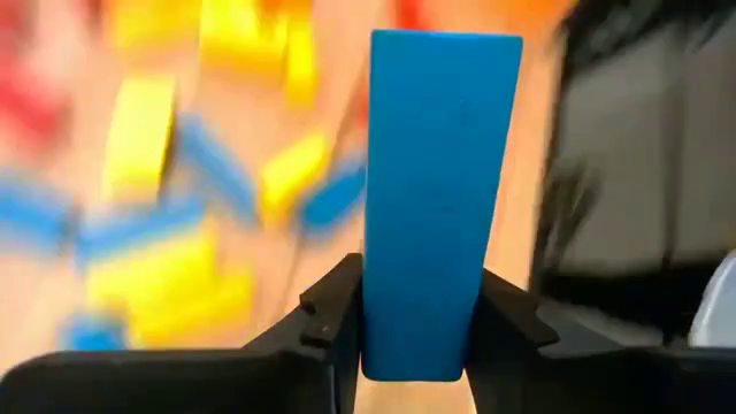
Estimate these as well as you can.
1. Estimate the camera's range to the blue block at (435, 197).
Roughly 7.4 cm.
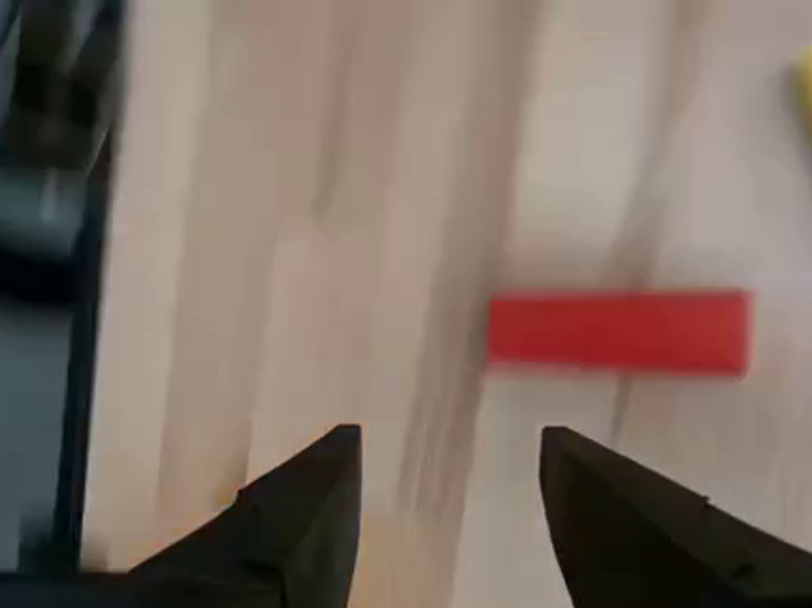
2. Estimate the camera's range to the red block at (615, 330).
Roughly 18.5 cm.
